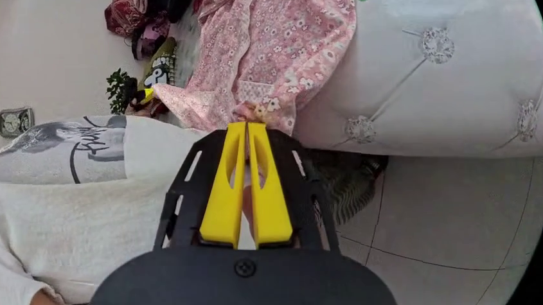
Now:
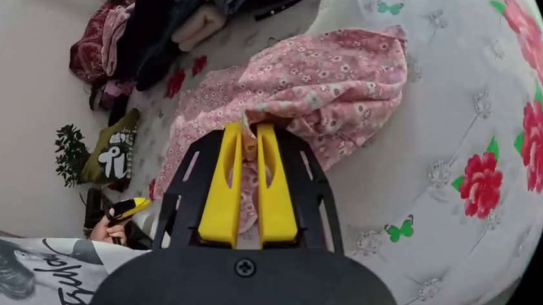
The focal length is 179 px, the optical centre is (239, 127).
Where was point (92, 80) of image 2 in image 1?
[130, 32]
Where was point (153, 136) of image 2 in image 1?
[187, 47]
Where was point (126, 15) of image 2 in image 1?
out of view
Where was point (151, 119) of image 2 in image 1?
[185, 37]
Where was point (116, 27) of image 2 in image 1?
out of view
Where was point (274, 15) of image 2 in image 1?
out of view
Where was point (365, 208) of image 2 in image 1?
out of view
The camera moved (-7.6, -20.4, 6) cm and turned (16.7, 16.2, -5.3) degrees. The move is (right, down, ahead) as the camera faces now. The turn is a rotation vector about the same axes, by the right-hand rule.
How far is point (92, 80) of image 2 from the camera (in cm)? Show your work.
Match in image 1: (130, 32)
Lens distortion: too large to triangulate
Estimated depth ≈ 115.8 cm
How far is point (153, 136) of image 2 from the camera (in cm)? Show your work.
Match in image 1: (187, 47)
Lens distortion: too large to triangulate
Estimated depth ≈ 64.9 cm
